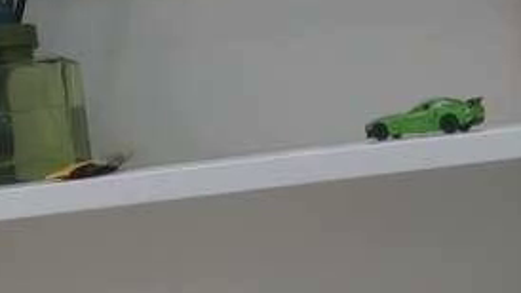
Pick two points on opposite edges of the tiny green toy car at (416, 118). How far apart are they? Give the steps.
True size ~ 7.9 cm
Edges: (368, 123), (483, 112)
Size in pixels = sqrt((483 - 368)**2 + (123 - 112)**2) = 116 px
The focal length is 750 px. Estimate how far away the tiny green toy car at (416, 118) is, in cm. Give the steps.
Distance = focal length * true size / size in pixels = 750 * 7.9 / 116 = 51.1 cm
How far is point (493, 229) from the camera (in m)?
0.699
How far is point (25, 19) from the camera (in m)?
0.669
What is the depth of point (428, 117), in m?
0.509
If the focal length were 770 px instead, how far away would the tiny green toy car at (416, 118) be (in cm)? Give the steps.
Distance = focal length * true size / size in pixels = 770 * 7.9 / 116 = 52.4 cm
